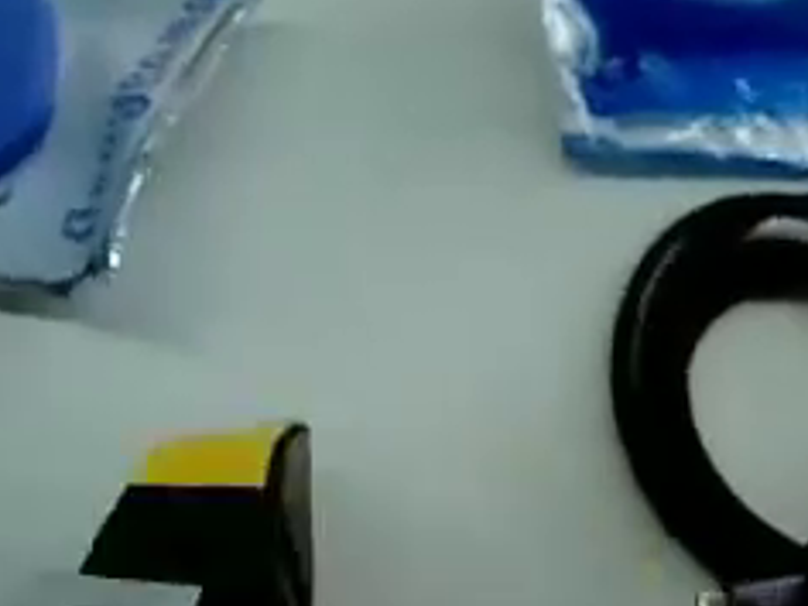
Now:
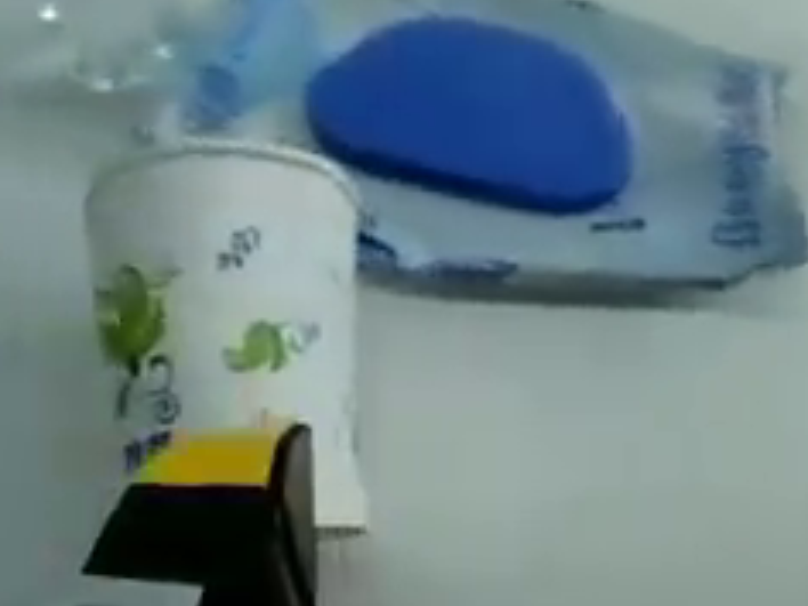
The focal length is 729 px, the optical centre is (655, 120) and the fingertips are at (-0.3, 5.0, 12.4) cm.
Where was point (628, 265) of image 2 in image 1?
out of view
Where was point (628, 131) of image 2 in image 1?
[57, 84]
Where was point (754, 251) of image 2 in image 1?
[85, 248]
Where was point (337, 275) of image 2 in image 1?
out of view
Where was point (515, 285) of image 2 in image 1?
out of view
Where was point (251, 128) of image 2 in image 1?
out of view
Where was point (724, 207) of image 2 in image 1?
[90, 184]
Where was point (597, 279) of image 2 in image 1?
out of view
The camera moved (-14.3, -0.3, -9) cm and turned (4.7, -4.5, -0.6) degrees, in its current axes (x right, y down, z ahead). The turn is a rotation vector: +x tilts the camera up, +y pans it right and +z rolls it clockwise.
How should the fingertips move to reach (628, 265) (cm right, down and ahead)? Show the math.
Match in image 1: out of view, so can't triangulate
Depth ≈ 21.5 cm
Right of the camera = (x − centre x) × depth / focal length = (628 − 655) × 21.5 / 729 = -0.8 cm
Down from the camera = (y − centre y) × depth / focal length = (265 − 120) × 21.5 / 729 = 4.3 cm
From the fingertips = (right, down, depth) − fingertips = (-0.8, 4.3, 21.5) − (-0.3, 5.0, 12.4) = (-0.5, -0.7, 9.1) cm
Between the fingers? no
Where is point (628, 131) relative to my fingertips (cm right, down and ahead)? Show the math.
Match in image 1: (57, 84)
Lens distortion: too large to triangulate
Depth ≈ 25.0 cm
Right of the camera = (x − centre x) × depth / focal length = (628 − 655) × 25.0 / 729 = -0.9 cm
Down from the camera = (y − centre y) × depth / focal length = (131 − 120) × 25.0 / 729 = 0.4 cm
From the fingertips = (right, down, depth) − fingertips = (-0.9, 0.4, 25.0) − (-0.3, 5.0, 12.4) = (-0.6, -4.6, 12.6) cm
Between the fingers? no
